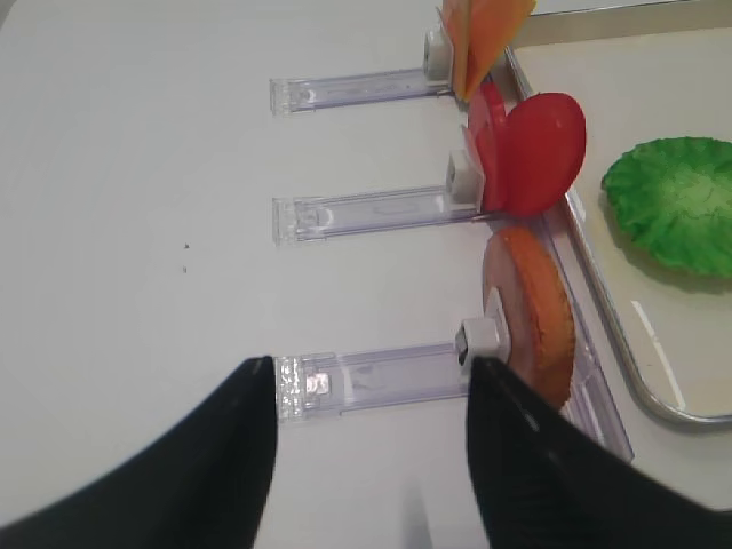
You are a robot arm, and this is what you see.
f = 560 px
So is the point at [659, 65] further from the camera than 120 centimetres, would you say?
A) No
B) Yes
A

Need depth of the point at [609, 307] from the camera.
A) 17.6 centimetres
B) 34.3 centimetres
B

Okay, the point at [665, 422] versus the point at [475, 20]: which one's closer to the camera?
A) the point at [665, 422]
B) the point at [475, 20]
A

